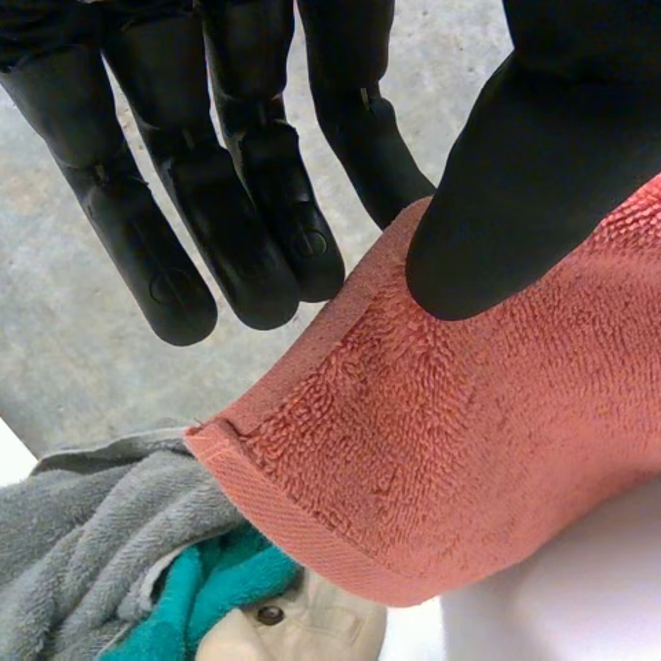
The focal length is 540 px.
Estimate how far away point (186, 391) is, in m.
0.691
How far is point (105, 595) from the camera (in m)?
0.307
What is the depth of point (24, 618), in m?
0.299
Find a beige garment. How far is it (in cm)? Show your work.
Position in the image: (313, 627)
Endpoints: (227, 615), (386, 615)
Size in pixels = 386 - 227 = 159 px
Real size: about 8.9 cm
Depth = focal length * real size / size in pixels = 540 * 8.9 / 159 = 30.2 cm
